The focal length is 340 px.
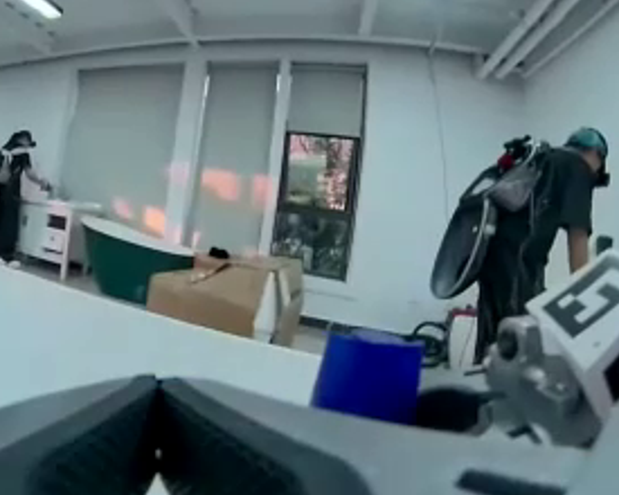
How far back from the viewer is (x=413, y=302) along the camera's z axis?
3.388 metres

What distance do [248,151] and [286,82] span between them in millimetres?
812

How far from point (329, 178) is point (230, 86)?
1413 mm

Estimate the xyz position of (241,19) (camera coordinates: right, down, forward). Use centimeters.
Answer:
(-50.4, -225.4, 293.0)

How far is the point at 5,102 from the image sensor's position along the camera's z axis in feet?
9.847

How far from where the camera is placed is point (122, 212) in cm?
331.3

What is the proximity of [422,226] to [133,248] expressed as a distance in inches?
102.10

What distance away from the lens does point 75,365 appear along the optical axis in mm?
839

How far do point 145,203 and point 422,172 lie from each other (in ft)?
9.168

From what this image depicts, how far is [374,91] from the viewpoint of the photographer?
3255 mm

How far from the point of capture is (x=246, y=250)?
11.269 ft

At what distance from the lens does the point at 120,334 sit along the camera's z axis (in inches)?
33.59

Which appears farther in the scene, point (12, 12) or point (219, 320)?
point (12, 12)

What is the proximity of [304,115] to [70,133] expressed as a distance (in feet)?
9.141

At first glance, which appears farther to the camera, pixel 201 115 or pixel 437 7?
pixel 201 115

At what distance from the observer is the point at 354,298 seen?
3.382 metres

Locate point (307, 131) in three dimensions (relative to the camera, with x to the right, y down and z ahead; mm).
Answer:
(20, -1137, 3368)

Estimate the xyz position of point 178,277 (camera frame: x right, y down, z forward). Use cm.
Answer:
(-75.7, 19.6, 193.6)

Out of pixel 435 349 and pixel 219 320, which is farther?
pixel 435 349

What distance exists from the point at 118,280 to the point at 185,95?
2.077 meters

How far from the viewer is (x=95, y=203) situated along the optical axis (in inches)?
129.36
